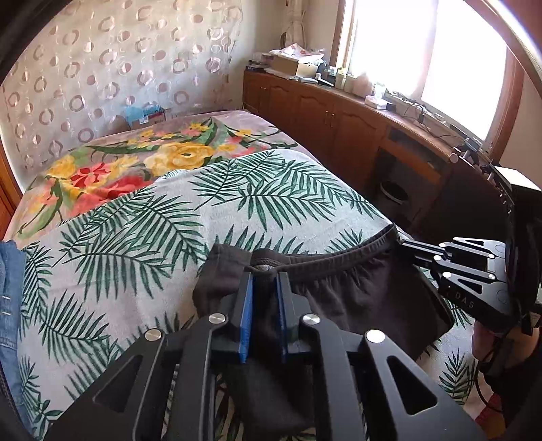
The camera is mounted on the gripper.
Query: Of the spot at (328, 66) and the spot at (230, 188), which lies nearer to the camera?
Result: The spot at (230, 188).
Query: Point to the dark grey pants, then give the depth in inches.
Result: (342, 295), 5.7 in
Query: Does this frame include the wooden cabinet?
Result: Yes.
